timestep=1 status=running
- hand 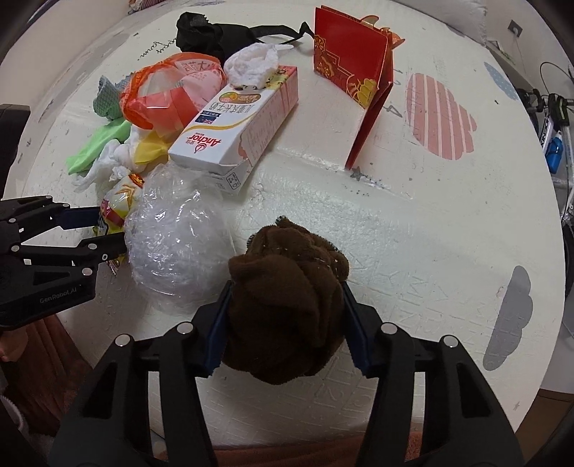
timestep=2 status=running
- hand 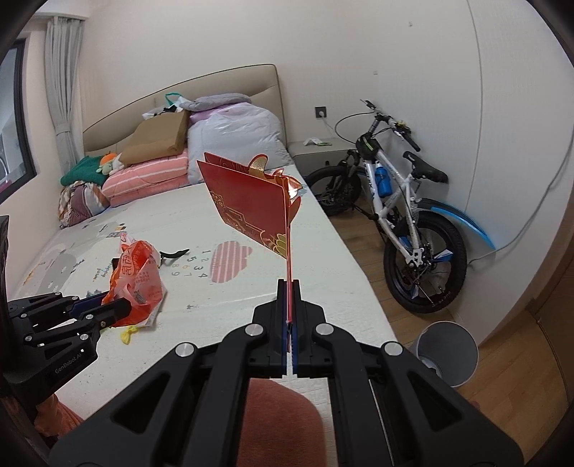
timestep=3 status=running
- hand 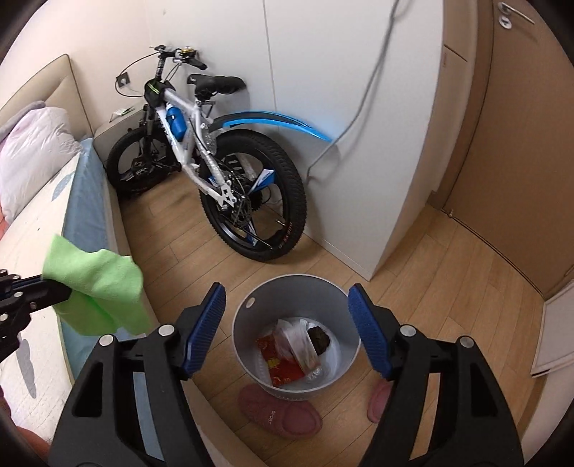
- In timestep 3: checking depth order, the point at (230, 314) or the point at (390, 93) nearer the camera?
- The point at (390, 93).
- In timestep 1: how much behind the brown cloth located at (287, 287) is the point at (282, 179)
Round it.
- About 8cm.
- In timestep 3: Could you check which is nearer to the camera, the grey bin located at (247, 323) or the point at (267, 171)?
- The grey bin located at (247, 323).
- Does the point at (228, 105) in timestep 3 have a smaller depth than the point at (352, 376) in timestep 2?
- No.
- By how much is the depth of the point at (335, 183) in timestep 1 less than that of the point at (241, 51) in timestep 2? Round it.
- 97cm.
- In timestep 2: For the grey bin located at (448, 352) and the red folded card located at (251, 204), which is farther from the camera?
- The grey bin.
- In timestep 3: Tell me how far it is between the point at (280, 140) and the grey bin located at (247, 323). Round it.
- About 49cm.
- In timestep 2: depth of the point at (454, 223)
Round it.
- About 71cm.
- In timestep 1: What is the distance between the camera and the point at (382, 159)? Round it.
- About 17cm.
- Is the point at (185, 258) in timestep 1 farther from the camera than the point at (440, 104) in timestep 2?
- No.
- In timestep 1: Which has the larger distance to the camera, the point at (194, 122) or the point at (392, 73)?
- The point at (194, 122).
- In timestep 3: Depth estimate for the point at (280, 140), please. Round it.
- About 61cm.
